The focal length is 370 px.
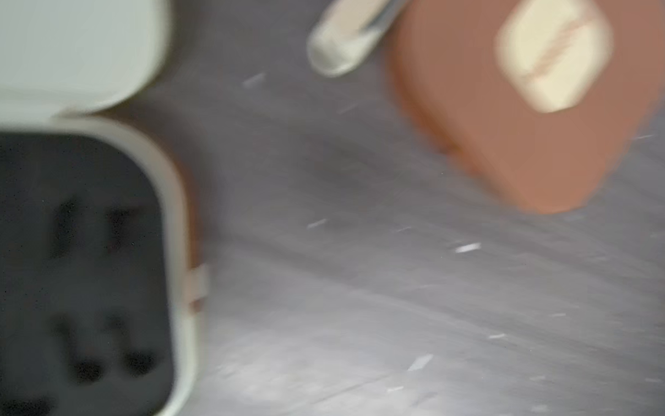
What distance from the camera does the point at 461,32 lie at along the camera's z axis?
14.1 centimetres

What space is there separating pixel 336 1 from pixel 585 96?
0.111 m

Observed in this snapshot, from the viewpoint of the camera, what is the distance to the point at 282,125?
0.160 metres

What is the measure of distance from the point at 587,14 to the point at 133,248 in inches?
7.94

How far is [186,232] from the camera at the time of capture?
0.498 ft

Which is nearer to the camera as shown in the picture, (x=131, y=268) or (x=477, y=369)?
(x=131, y=268)

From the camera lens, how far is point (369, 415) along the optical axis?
6.64 inches

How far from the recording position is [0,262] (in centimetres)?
14.5

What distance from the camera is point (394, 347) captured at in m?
0.169

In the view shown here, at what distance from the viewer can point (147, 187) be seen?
14.6cm

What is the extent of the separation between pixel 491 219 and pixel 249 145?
0.379 feet

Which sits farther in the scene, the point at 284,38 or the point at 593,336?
the point at 593,336

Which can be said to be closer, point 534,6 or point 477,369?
point 534,6

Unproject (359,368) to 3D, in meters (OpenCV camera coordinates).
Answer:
(0.013, 0.071, 0.167)

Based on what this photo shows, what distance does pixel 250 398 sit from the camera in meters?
0.162

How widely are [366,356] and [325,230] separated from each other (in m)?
0.059

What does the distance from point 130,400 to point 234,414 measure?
0.040m

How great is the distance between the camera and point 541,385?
181mm

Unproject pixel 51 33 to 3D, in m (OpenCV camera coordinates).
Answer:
(-0.095, -0.055, 0.148)

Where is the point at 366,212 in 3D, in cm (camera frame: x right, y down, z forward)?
(1.6, 0.2, 16.5)

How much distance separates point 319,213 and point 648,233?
186 millimetres
